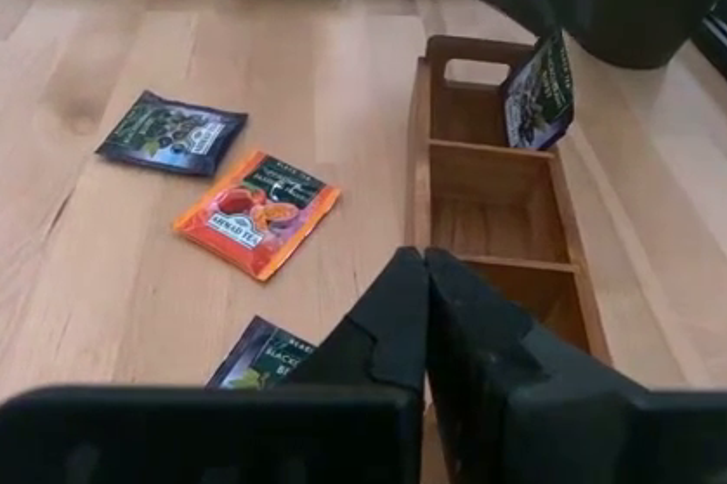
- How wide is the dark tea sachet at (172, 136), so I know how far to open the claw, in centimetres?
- 7.5 cm
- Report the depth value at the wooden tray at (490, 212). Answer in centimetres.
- 32.8 cm
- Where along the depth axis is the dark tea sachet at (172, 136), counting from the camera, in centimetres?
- 36.2 cm
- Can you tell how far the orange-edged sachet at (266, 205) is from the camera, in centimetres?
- 32.6 cm
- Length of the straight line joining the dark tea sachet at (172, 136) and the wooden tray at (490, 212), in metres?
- 0.204 m
